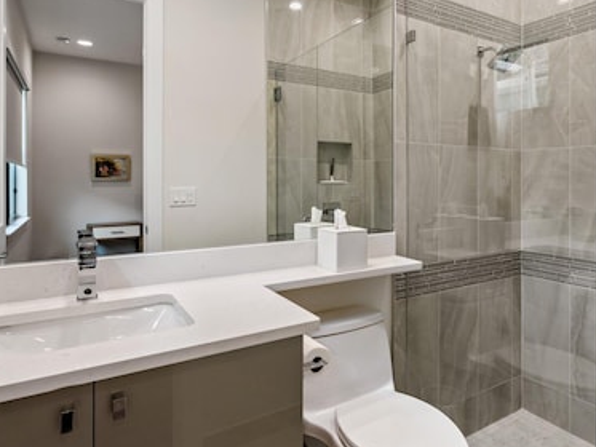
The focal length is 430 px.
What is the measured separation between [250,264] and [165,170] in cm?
44

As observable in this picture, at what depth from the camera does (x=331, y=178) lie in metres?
1.79

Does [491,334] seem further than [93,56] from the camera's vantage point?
Yes

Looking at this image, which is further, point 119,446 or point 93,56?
point 93,56

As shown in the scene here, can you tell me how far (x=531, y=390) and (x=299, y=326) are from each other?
1.63 m

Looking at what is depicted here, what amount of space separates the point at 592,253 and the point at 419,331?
2.85 ft

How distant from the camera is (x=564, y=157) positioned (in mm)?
1911

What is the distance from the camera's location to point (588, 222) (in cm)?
187

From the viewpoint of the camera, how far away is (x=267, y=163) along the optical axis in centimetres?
163

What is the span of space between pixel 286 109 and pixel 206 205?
0.48 m

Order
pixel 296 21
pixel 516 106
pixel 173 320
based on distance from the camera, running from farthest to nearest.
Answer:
1. pixel 516 106
2. pixel 296 21
3. pixel 173 320

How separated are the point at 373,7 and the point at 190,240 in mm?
1239

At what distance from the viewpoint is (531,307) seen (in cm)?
209

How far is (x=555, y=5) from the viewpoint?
1829 mm

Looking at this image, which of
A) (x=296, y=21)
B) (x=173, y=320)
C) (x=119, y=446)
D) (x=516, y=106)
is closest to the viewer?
(x=119, y=446)

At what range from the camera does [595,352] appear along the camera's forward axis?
183 centimetres

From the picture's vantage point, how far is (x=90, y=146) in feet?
4.47

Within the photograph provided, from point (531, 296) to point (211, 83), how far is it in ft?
5.91

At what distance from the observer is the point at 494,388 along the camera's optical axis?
6.87ft

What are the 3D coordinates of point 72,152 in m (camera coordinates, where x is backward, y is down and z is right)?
(-1.35, -0.22, -0.67)

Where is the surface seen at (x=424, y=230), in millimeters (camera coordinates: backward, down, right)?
(-1924, 27, 582)

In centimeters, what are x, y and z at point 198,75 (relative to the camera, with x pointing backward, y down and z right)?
(-147, -51, -33)
